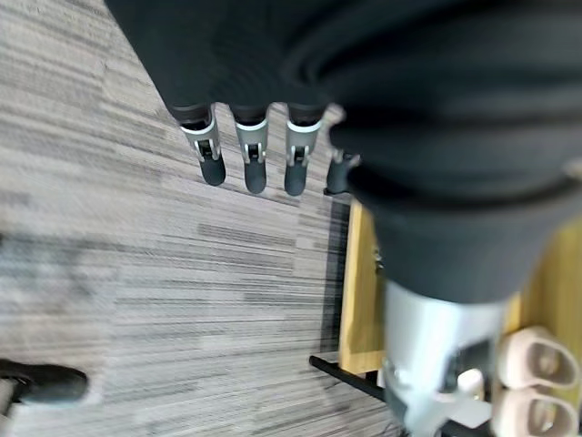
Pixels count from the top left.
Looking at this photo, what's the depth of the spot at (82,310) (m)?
0.532

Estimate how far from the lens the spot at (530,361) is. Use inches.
21.9

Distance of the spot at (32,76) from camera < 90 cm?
yep

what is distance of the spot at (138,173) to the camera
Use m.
0.578

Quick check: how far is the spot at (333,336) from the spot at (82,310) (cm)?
69.8

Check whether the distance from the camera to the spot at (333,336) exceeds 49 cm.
yep

